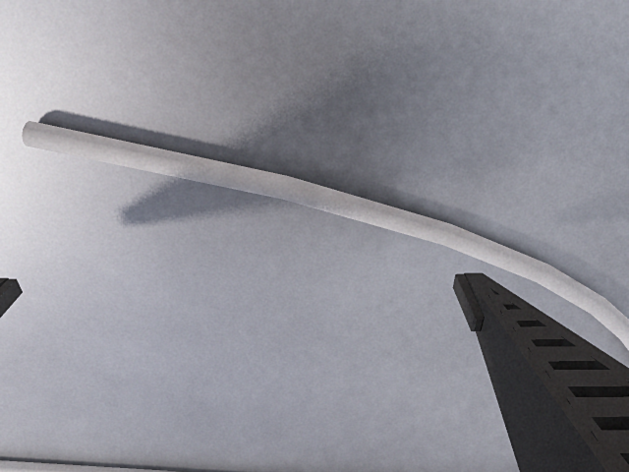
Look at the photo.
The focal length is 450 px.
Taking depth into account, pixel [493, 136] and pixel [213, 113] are 0.06 m apart.
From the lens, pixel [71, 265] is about 0.12 m away.
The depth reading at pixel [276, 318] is 0.14 m.
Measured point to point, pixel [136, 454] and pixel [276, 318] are 0.09 m apart.
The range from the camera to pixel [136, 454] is 0.18 m.
